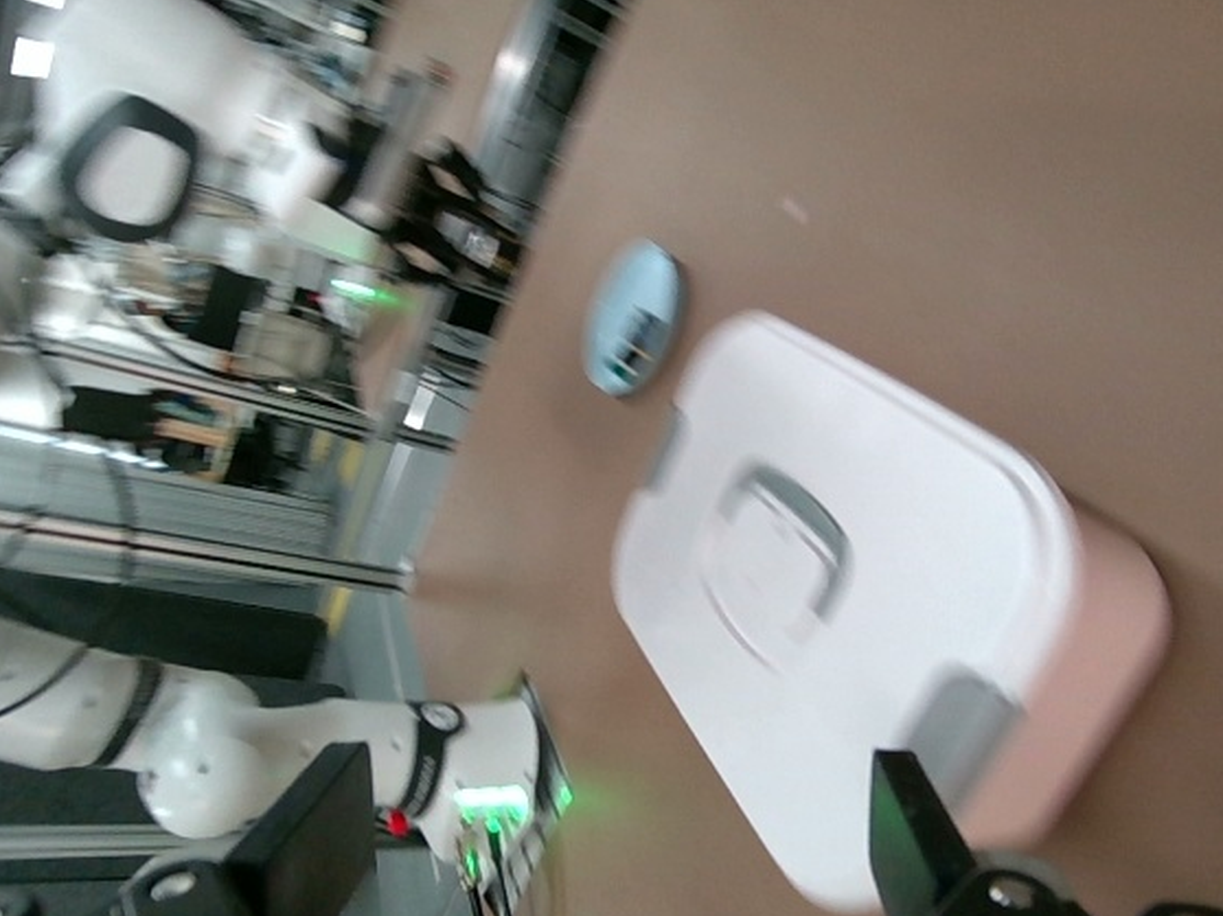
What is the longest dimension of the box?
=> Looks like 13 in.
